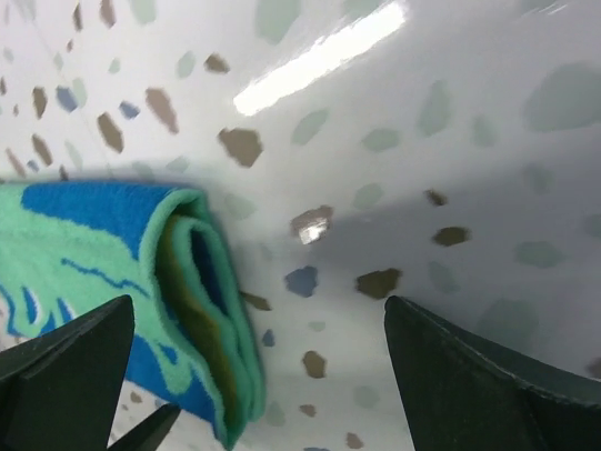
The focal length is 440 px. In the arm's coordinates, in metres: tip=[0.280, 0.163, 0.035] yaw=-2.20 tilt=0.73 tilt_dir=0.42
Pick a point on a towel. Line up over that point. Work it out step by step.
Towel: pixel (62, 248)
Going straight down, the gripper lands at: (304, 272)
Gap right in the picture ≈ -0.150 m
Gap up in the picture ≈ -0.032 m (measured parallel to the ground, though from here the point appears above the landing spot)
Picture right, in the arm's axes = (cos(yaw), sin(yaw)) = (cos(-2.20), sin(-2.20)) = (-0.589, -0.808)
Picture up, in the arm's axes = (-sin(yaw), cos(yaw)) = (0.808, -0.589)
Move = gap right * picture right + gap up * picture up = -0.150 * (-0.589, -0.808) + (-0.032) * (0.808, -0.589) = (0.062, 0.140) m
Goal = tip + move = (0.280, 0.163) + (0.062, 0.140) = (0.342, 0.303) m
Length of the move = sqrt(0.062^2 + 0.140^2) = 0.153 m
Lined up before the move (within 0.02 m)? 0.153 >= 0.02, so no
